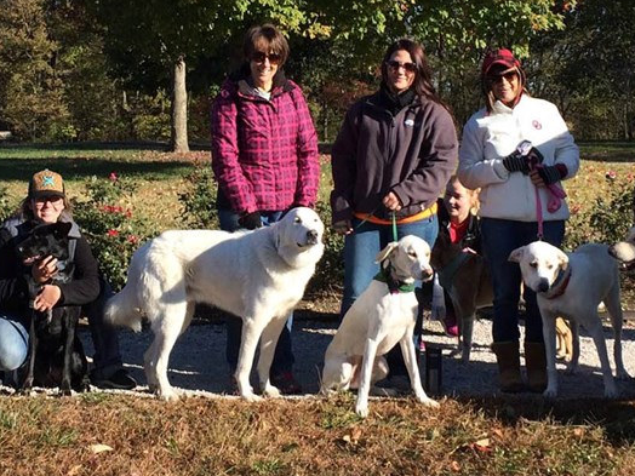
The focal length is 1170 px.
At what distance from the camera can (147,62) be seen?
26.5m

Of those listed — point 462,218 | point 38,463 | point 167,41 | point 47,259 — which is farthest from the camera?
point 167,41

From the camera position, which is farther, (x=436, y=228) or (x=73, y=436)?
(x=436, y=228)

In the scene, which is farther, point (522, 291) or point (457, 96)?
point (457, 96)

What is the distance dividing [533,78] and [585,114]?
7179 millimetres

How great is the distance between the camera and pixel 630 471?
15.5 ft

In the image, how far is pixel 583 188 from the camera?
16159 mm

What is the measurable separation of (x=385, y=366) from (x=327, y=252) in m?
2.73

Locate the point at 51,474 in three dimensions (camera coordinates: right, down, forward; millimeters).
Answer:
(-1062, 943, 4618)

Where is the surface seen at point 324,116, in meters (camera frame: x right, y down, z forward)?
(0.22, -4.26, 41.21)

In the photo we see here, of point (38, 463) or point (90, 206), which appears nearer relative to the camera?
point (38, 463)

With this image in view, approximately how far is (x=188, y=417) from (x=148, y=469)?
29.9 inches

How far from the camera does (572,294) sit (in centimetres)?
602

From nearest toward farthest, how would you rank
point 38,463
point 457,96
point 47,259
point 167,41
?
point 38,463, point 47,259, point 167,41, point 457,96

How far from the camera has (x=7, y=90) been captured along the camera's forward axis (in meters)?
42.7

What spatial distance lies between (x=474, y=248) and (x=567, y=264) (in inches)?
51.7

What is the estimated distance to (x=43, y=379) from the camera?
6056 mm

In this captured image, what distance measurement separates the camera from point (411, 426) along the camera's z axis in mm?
5370

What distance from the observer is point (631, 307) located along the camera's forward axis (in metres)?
8.77

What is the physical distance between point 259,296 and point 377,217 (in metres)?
0.77

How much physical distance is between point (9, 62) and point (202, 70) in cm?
2054

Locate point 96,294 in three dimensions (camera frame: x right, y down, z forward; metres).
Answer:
(-1.16, 0.30, 6.07)

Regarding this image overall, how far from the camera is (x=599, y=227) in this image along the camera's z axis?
29.7 feet
